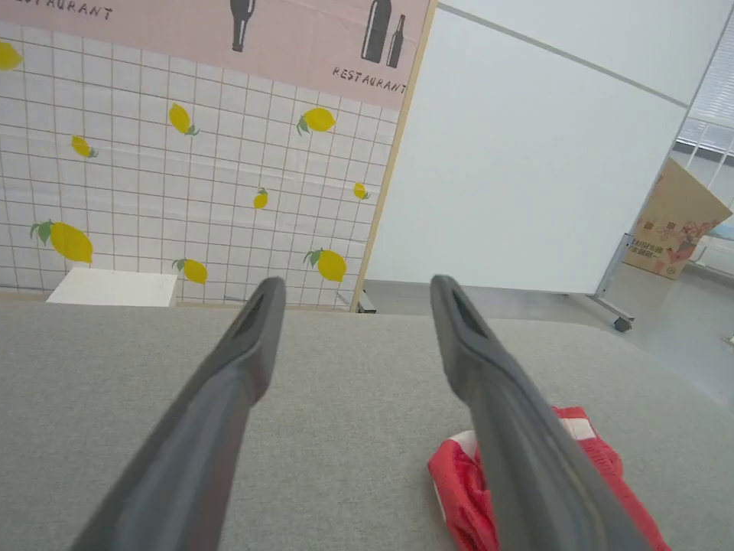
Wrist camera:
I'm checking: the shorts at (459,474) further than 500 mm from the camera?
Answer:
No
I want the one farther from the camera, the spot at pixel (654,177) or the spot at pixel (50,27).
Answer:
The spot at pixel (654,177)
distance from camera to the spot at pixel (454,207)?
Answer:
1185 mm
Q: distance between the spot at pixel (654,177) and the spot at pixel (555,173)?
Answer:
465 mm
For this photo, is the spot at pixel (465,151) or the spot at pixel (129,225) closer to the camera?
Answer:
The spot at pixel (129,225)
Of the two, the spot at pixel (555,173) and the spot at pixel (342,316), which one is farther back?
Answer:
The spot at pixel (555,173)
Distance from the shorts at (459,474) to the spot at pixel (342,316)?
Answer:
252 mm
